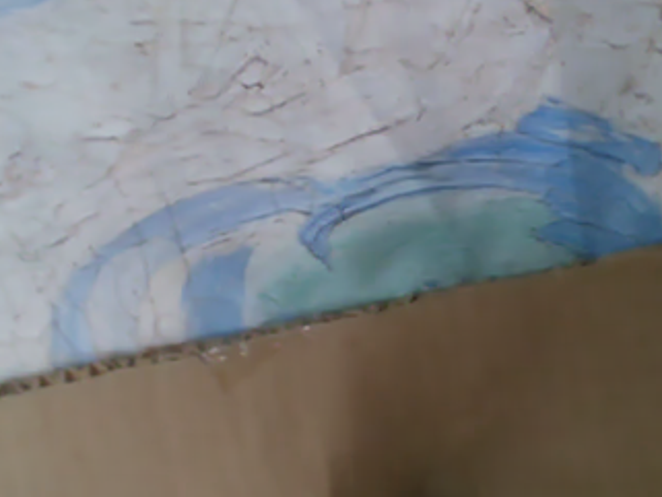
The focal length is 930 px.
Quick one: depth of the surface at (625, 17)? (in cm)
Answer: 27.4
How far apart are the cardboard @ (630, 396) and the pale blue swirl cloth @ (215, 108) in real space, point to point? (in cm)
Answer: 15.2
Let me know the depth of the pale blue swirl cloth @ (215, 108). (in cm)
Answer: 27.8
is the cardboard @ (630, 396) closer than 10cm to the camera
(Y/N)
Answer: N
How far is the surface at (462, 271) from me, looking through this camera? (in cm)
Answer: 28.1
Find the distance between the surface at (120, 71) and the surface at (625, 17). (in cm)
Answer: 14.9
